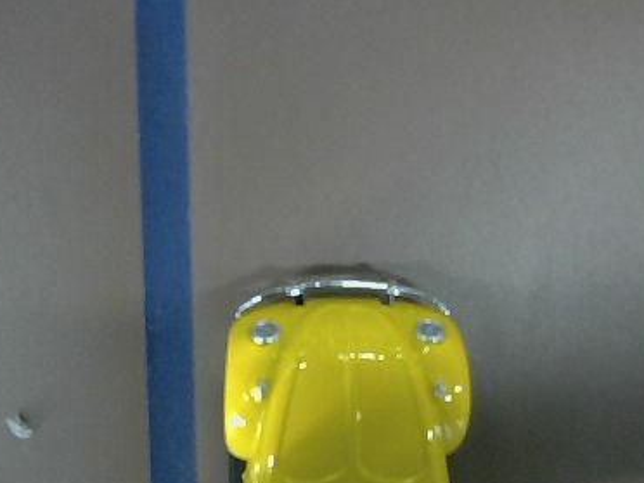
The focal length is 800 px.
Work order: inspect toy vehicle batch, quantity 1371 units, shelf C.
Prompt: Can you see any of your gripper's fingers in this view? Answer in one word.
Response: No

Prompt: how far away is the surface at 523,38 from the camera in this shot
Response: 168mm

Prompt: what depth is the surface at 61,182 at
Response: 163mm

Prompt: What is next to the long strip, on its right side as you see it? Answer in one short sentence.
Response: A toy car is to the right of the strip.

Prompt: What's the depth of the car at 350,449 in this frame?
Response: 143mm

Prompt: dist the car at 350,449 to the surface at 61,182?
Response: 79mm

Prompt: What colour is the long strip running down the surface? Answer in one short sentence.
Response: The strip is blue.

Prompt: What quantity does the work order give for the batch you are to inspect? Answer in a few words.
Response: 1371 units

